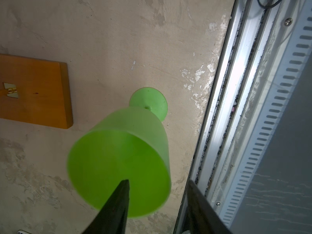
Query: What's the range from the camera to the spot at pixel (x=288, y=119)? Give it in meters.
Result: Roughly 0.234 m.
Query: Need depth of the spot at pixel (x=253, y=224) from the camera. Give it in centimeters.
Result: Roughly 33.7 cm.
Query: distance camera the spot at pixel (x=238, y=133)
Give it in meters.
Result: Depth: 0.255 m.
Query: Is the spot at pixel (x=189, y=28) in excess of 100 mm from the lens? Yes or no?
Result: yes
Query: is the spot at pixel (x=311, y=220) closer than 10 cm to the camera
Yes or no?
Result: no
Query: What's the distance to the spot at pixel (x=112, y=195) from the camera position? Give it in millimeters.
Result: 79 mm or so.
